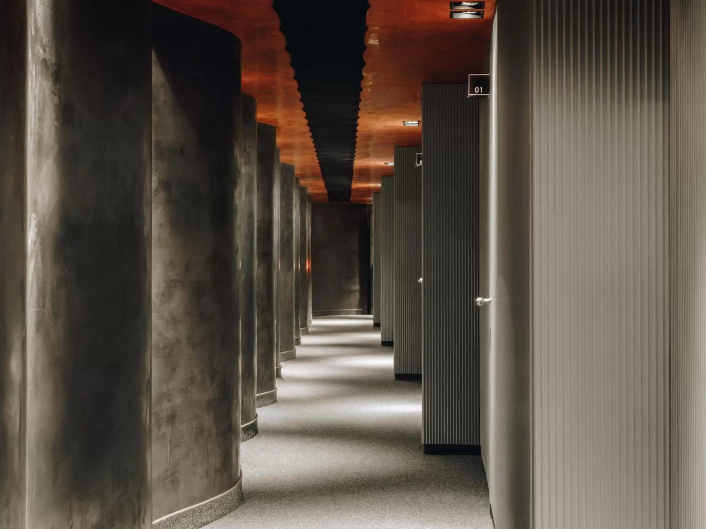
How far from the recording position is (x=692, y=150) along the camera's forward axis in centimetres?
244

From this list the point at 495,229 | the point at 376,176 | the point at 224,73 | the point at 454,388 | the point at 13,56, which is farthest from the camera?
the point at 376,176

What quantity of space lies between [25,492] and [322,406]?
692cm

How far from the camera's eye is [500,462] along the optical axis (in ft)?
13.7

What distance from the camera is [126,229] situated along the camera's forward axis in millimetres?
3685

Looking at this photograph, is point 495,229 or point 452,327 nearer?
point 495,229

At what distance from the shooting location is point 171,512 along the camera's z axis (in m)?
4.94

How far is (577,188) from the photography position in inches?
111

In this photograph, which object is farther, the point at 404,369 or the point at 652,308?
the point at 404,369

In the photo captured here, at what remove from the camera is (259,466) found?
665 cm

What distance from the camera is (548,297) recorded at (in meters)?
2.82

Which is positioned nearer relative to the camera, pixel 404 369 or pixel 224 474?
pixel 224 474

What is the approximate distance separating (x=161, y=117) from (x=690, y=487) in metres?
3.57

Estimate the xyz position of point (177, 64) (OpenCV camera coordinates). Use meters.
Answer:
(-1.06, -1.21, 4.98)

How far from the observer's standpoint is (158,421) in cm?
487

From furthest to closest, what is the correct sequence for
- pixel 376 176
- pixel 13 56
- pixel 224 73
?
pixel 376 176 → pixel 224 73 → pixel 13 56

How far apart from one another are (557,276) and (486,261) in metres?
3.08

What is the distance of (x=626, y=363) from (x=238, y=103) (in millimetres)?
3577

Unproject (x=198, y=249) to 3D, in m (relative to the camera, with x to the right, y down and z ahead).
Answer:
(-0.97, -0.09, 5.14)

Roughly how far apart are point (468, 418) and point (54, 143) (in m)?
4.79

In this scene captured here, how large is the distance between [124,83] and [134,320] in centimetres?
107

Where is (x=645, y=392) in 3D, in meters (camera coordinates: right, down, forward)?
(0.99, 0.43, 2.79)

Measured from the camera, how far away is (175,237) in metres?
4.98
